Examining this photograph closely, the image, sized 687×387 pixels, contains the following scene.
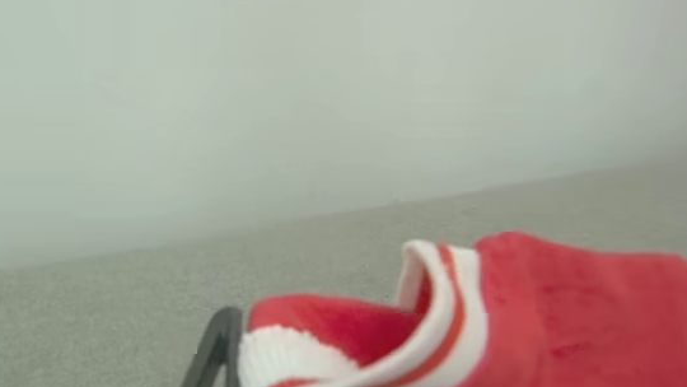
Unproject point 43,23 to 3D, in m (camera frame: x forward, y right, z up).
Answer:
(0.417, -0.207, 0.120)

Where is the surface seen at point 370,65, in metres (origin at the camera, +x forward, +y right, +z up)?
(0.542, 0.020, 0.106)

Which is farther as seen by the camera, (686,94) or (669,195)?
(686,94)

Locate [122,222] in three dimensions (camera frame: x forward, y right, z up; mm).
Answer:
(507, -186, -22)

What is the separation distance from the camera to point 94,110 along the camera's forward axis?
458 mm

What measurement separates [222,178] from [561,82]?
332mm

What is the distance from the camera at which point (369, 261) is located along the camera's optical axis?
362mm

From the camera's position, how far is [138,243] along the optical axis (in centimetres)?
52.1

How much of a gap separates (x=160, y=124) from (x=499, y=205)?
0.26 meters

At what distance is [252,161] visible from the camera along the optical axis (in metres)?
0.54

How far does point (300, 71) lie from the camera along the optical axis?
1.694ft

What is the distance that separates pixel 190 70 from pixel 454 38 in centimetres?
22.8

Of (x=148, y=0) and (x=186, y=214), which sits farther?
(x=186, y=214)

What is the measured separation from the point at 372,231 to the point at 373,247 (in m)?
0.02

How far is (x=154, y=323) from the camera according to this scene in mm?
301

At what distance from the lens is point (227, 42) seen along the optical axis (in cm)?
48.0

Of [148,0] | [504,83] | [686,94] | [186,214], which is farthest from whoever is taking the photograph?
[686,94]

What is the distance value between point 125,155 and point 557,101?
0.41m

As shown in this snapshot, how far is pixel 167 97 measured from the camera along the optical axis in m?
0.48

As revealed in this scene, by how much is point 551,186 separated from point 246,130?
23.5 centimetres

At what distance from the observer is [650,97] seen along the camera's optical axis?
0.69 meters

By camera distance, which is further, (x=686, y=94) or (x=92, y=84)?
(x=686, y=94)

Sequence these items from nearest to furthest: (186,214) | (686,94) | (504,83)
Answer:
(186,214) < (504,83) < (686,94)
